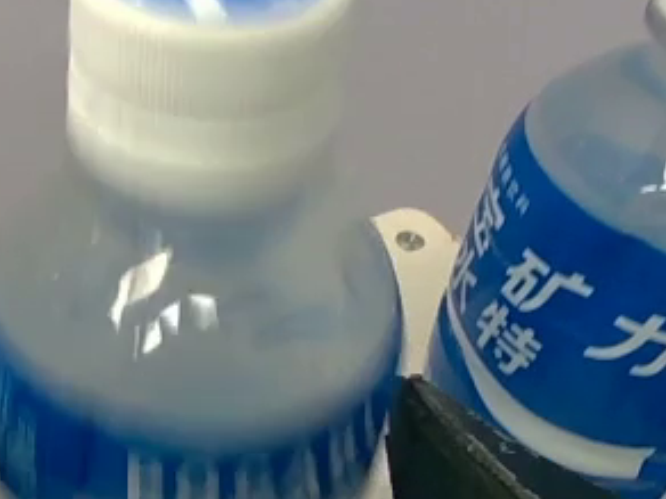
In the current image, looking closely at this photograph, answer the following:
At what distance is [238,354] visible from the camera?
4.28 inches

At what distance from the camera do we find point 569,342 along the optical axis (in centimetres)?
15.8

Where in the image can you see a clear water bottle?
(185, 393)

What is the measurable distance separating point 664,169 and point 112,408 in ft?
0.307

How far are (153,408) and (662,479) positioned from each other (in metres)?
0.109

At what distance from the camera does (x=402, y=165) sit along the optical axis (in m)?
0.602

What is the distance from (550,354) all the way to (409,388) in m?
0.034

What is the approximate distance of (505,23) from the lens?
57.2cm

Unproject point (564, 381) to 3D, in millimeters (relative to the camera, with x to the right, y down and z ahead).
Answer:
(40, 23, 162)

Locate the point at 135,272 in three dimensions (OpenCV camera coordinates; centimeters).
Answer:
(-2.4, 0.3, 10.5)

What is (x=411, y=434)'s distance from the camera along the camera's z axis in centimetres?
13.4

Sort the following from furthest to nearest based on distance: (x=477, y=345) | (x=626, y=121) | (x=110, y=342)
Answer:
(x=477, y=345) > (x=626, y=121) > (x=110, y=342)

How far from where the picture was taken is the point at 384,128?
0.566 meters

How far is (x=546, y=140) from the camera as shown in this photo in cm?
15.8

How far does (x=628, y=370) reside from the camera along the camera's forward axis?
6.11 inches

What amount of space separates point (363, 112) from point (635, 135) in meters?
0.400

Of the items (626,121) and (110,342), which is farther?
(626,121)

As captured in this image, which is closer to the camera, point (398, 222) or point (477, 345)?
point (477, 345)
